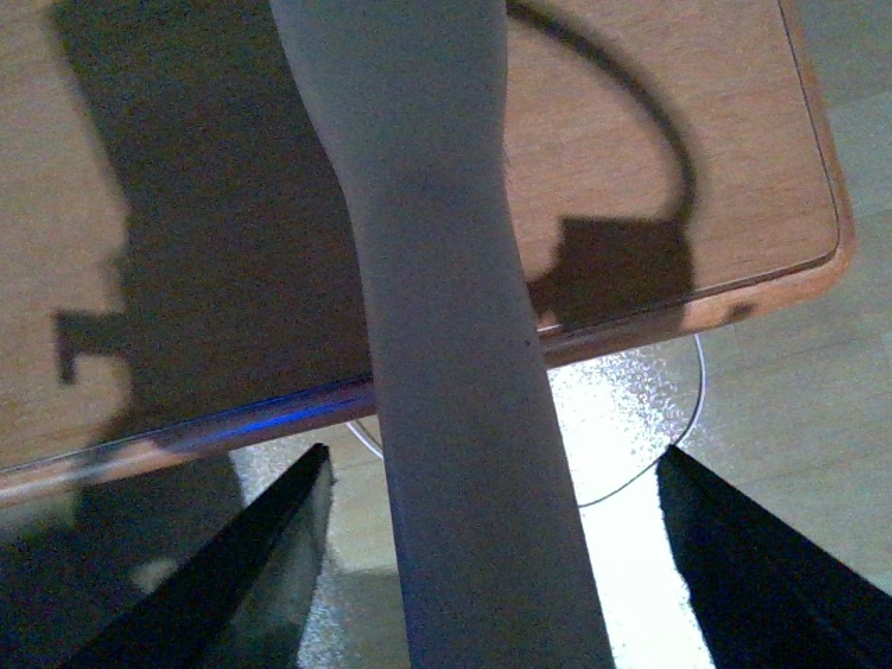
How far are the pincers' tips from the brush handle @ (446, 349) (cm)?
3
